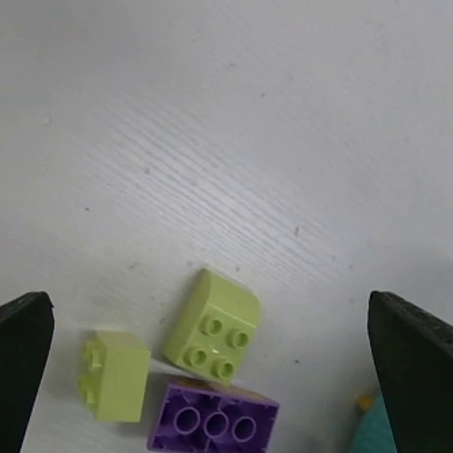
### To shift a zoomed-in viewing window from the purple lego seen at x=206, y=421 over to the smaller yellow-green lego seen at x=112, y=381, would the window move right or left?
left

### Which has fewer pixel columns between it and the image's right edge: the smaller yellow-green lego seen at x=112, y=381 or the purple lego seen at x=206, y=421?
the purple lego

